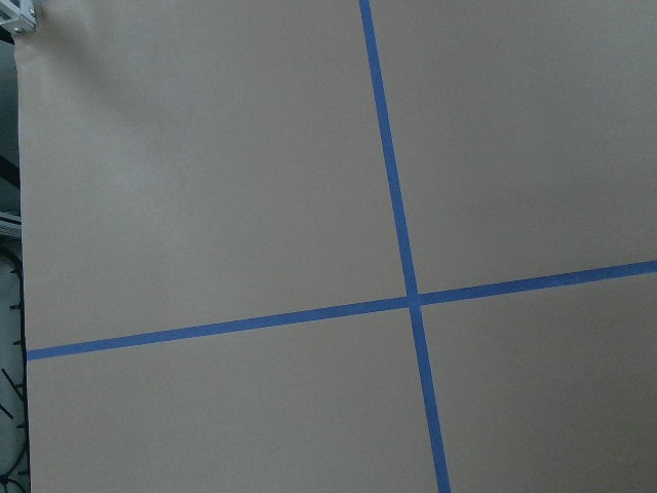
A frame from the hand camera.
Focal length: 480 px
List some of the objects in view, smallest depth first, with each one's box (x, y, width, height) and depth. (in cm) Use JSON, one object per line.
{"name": "blue tape", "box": [420, 261, 237, 44], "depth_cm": 39.7}
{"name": "blue tape", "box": [359, 0, 92, 493], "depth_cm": 41.2}
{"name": "blue tape", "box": [28, 298, 380, 63], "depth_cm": 42.9}

